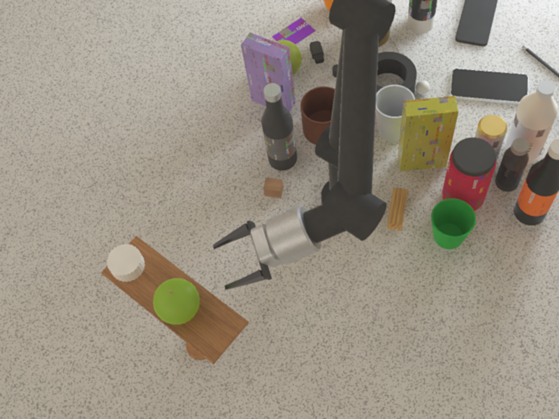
**camera to the block at 397,209 distance pls**
Approx. 1.40 metres.

**camera to the cap at 126,262 distance pls**
Approx. 1.12 metres.

**camera to the bottle at 278,130 distance pls**
Approx. 1.37 metres.

**camera to the box at 427,133 distance pls**
Approx. 1.35 metres.

**camera to the surface at 88,101 distance pls**
Approx. 1.62 metres.

**camera to the surface at 216,390 distance pls**
Approx. 1.30 metres.

